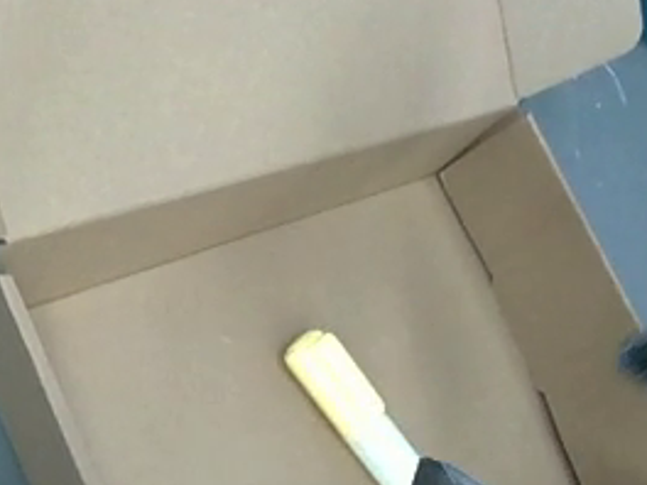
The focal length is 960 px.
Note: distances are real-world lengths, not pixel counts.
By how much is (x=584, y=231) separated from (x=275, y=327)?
0.466ft

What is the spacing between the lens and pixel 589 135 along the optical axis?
57.3cm

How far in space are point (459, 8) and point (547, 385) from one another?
18.0 centimetres

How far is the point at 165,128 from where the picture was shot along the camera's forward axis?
33.1 centimetres

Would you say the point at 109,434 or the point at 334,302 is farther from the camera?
the point at 334,302

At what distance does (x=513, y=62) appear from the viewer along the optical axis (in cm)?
44.2

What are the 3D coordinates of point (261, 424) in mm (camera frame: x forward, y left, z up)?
(388, 26, -75)

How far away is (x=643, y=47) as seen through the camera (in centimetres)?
63.2

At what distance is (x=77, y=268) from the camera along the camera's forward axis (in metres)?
0.34

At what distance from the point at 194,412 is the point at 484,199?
183 millimetres

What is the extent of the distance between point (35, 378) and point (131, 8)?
127 millimetres

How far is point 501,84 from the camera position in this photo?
1.438 feet

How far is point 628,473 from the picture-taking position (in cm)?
44.9

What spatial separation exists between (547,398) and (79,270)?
0.800ft

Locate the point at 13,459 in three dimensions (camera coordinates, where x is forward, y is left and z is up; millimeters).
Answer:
(328, 111, -77)

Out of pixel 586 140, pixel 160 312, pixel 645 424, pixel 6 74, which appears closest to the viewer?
pixel 6 74

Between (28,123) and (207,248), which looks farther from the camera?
(207,248)

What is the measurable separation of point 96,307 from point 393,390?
14.2 centimetres

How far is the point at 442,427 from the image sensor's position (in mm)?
439

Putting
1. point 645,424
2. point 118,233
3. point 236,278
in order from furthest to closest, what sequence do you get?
1. point 645,424
2. point 236,278
3. point 118,233

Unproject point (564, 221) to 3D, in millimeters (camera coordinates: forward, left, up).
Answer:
(448, -105, 8)

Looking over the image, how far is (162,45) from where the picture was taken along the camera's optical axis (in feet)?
1.09

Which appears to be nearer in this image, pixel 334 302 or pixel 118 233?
pixel 118 233
